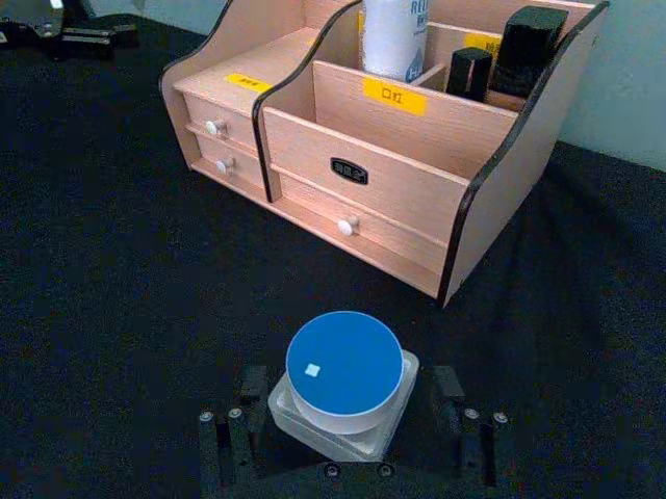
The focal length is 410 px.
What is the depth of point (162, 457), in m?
0.213
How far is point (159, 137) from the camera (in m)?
0.446
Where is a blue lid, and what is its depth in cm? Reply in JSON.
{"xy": [343, 356], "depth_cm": 18.8}
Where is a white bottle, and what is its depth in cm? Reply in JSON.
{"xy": [396, 23], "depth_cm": 26.2}
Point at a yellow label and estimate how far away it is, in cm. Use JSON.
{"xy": [412, 103], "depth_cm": 27.4}
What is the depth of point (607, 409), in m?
0.217
